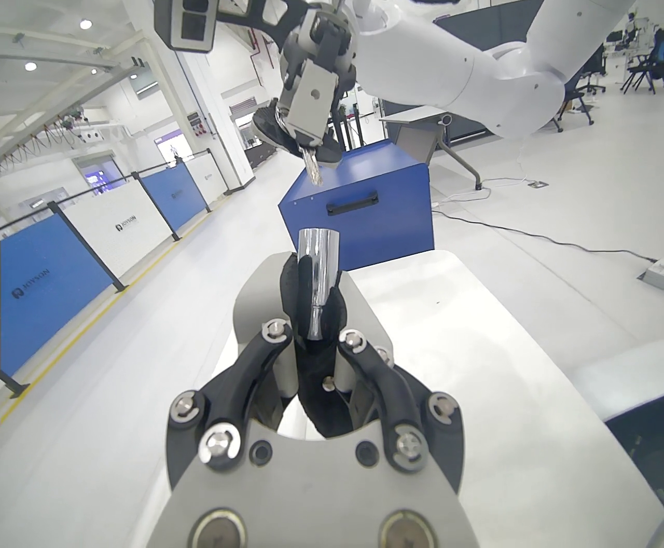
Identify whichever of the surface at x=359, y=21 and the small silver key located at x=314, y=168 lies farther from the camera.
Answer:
The surface at x=359, y=21
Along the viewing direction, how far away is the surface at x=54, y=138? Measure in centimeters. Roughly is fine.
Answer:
398cm
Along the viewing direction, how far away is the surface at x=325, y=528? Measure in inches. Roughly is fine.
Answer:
2in
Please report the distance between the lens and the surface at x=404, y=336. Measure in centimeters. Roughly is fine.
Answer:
47cm
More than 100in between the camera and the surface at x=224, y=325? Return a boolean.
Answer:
False
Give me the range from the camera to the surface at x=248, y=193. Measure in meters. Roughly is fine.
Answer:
5.47m
